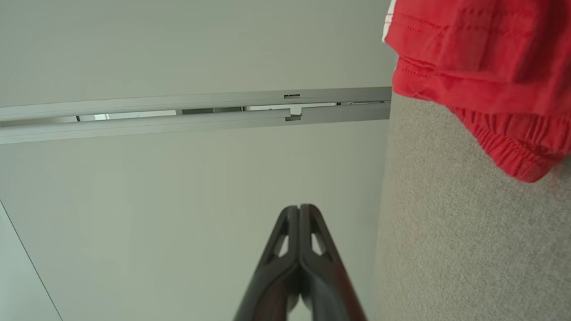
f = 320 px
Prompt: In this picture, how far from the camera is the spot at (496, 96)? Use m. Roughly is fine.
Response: The camera sees the spot at (496, 96) at a depth of 0.13m.

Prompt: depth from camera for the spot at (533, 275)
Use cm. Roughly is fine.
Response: The estimated depth of the spot at (533, 275) from the camera is 18cm.

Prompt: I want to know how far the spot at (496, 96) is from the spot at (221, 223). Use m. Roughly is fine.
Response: Between the spot at (496, 96) and the spot at (221, 223), the distance is 0.69m.

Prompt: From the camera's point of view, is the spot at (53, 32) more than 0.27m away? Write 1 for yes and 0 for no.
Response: 1

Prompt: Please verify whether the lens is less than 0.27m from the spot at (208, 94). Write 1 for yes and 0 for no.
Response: 0

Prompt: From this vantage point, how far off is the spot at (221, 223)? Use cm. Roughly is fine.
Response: The distance from the camera to the spot at (221, 223) is 75cm.

